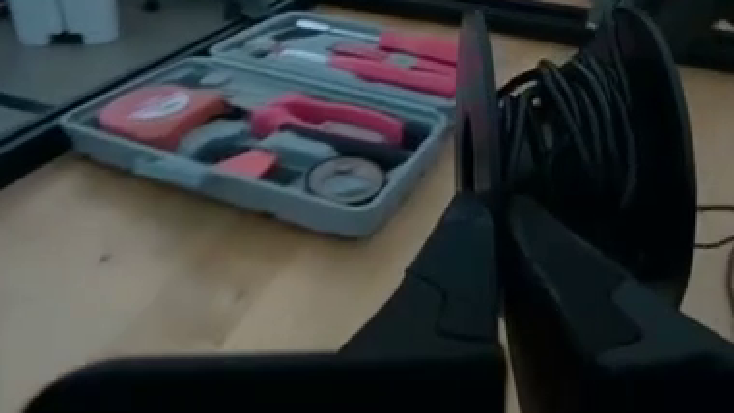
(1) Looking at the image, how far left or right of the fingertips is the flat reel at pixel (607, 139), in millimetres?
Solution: Approximately 23 millimetres to the right.
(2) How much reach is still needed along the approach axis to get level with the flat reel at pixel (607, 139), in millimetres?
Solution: 20 millimetres.
